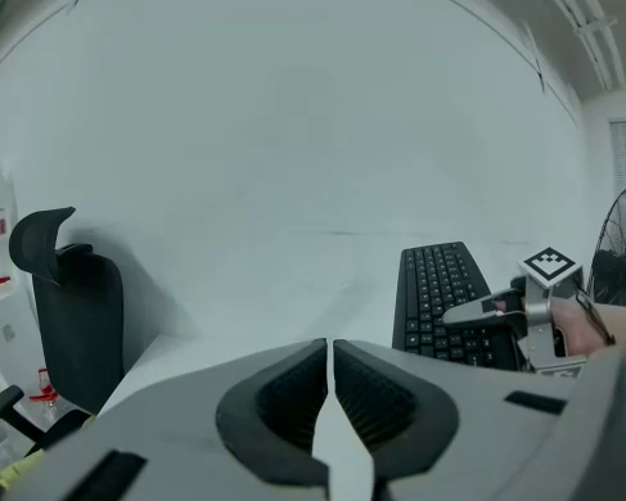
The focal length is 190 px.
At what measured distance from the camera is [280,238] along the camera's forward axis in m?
0.453

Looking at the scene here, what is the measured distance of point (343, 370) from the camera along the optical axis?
0.304 feet

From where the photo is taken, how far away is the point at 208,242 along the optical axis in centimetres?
43.3

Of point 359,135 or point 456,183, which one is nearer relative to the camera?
point 359,135

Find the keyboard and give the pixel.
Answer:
[438, 290]

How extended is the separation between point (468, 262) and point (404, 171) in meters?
0.278

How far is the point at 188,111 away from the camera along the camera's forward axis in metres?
0.350

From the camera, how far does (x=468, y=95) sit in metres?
0.407

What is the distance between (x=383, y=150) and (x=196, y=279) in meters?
0.569

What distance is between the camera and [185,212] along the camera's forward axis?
40.8 centimetres

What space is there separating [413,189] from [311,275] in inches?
13.91

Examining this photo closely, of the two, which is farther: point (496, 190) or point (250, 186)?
point (496, 190)

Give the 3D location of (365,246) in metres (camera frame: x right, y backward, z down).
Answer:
(0.135, -0.484, -0.011)

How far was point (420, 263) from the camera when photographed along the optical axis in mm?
365

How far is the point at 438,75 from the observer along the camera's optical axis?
1.261ft

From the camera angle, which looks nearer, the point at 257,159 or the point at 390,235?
the point at 257,159

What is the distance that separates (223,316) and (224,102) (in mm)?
526

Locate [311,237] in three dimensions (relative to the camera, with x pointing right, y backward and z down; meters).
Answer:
(-0.003, -0.462, -0.032)
